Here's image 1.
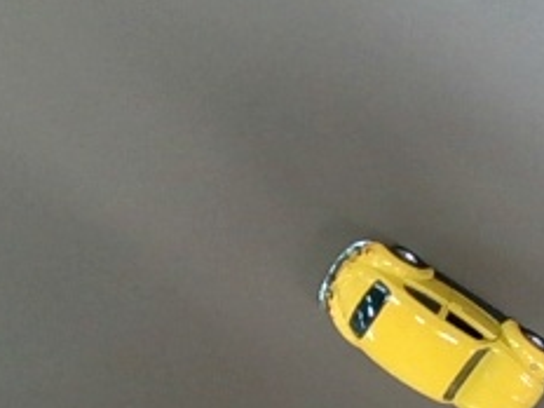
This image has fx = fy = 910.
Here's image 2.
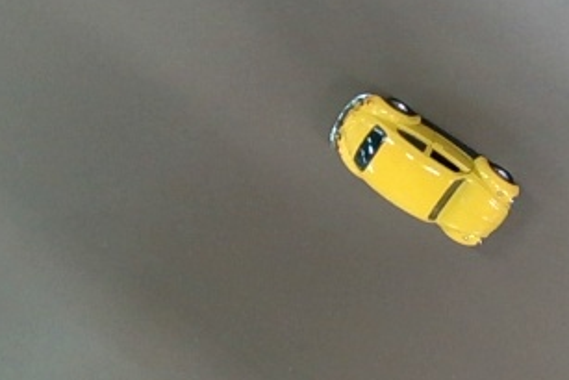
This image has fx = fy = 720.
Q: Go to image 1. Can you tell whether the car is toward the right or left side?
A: right
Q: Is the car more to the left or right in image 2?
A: right
